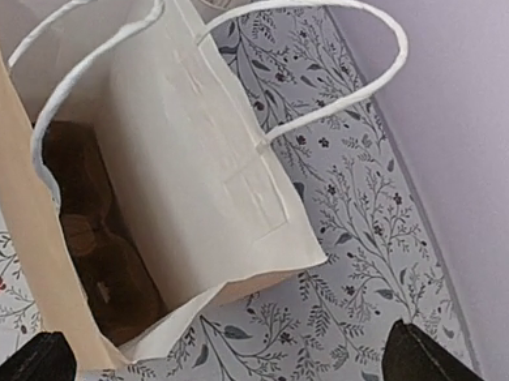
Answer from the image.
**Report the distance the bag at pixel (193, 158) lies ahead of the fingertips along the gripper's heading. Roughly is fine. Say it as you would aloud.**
eighteen centimetres

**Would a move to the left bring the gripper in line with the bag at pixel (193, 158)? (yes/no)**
yes

